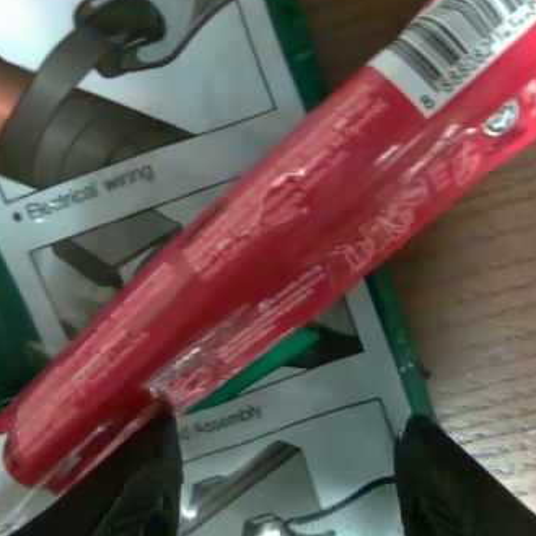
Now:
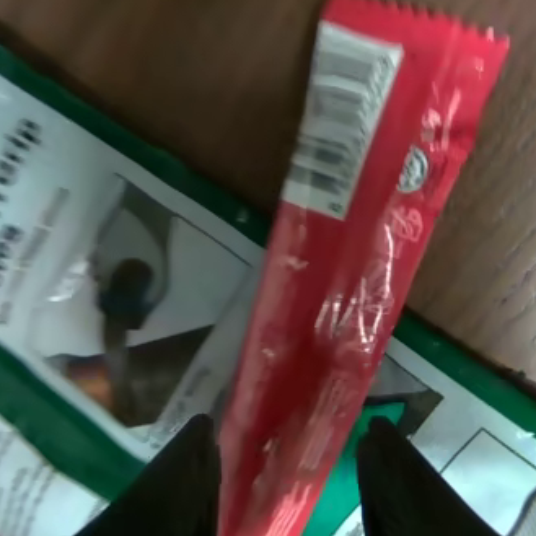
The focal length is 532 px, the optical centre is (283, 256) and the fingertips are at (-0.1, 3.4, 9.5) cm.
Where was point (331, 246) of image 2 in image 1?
[401, 136]
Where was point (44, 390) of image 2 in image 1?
out of view
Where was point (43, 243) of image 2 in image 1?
out of view
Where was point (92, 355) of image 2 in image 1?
[17, 65]
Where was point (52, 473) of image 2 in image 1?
out of view
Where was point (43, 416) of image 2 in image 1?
out of view
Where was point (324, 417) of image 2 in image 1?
[275, 310]
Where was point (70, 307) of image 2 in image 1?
out of view
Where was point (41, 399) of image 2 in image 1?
out of view
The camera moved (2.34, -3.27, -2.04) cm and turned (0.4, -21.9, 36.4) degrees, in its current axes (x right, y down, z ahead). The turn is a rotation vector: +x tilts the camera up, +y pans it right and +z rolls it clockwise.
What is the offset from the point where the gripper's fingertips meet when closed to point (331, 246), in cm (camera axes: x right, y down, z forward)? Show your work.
Same point in image 1: (401, 136)
Lens distortion: small
With the camera's turn undone = (401, 136) rotated by (-0.4, 21.9, -36.4) degrees = (515, 2)
Disparity in y = 2 - 246 = -244 px
Pixels from centre = 2 - 256 = -254 px
Depth = (focal length · move down - pixels from centre · move ahead) / disparity = (532 · (-3.27) - (-254) · (-2.04)) / (-244) = (-1739.64 - 518.16) / (-244) = -2257.8 / (-244) = 9.3 cm
Right of the camera = (x - centre x) · depth / focal length = (331 - 283) · 9.3 / 532 = 0.8 cm
Down from the camera = (y - centre y) · depth / focal length = (246 - 256) · 9.3 / 532 = -0.2 cm
Offset = (right, down, depth) - fingertips = (0.8, -0.2, 9.3) - (-0.1, 3.4, 9.5) = (0.9, -3.6, -0.2) cm
Is that point where the fingertips would close? no
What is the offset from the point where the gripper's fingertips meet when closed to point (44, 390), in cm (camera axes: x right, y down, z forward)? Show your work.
Same point in image 1: out of view, so can't triangulate
Estimated depth ≈ 12.9 cm
Right of the camera = (x - centre x) · depth / focal length = (44 - 283) · 12.9 / 532 = -5.8 cm
Down from the camera = (y - centre y) · depth / focal length = (390 - 256) · 12.9 / 532 = 3.2 cm
Offset = (right, down, depth) - fingertips = (-5.8, 3.2, 12.9) - (-0.1, 3.4, 9.5) = (-5.7, -0.2, 3.4) cm
Is that point where the fingertips would close? no
